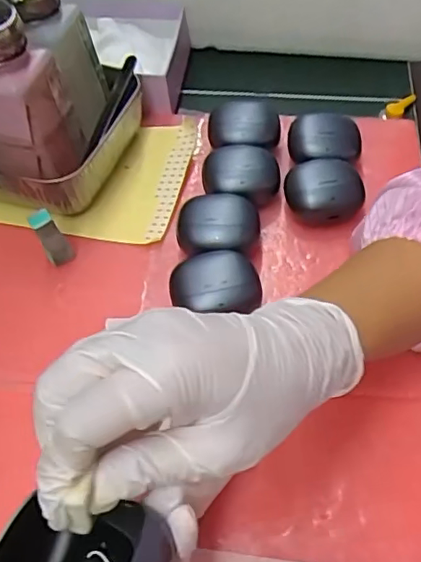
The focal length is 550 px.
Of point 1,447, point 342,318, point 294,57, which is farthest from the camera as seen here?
point 294,57

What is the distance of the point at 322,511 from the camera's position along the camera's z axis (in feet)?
0.927

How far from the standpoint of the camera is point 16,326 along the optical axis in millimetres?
376

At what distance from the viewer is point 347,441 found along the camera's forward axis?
30.3 centimetres

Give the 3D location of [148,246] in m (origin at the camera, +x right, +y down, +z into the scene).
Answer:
(-0.043, -0.023, 0.405)

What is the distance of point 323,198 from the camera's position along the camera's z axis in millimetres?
391

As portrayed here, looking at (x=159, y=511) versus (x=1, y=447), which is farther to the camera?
(x=1, y=447)

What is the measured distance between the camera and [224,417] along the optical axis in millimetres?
204

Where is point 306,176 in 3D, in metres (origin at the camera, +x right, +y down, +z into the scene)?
(0.070, -0.075, 0.400)

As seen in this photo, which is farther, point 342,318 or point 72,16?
point 72,16

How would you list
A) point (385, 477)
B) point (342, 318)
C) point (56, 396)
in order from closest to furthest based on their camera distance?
point (56, 396)
point (342, 318)
point (385, 477)

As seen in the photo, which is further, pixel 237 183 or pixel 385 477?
pixel 237 183

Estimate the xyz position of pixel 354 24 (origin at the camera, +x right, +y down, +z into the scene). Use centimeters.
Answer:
(13.5, -23.5, 51.9)

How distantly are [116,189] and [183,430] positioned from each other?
0.278 m

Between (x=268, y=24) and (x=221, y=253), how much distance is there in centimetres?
28.1

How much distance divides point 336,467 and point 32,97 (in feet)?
0.947

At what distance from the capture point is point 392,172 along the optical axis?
1.565 feet

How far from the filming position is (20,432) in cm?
33.1

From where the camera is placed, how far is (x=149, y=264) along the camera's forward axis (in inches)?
15.66

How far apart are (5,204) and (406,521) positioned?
349 mm

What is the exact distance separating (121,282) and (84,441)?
0.676 ft

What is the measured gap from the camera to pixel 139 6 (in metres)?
0.538

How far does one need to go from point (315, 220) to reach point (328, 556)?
0.229 metres
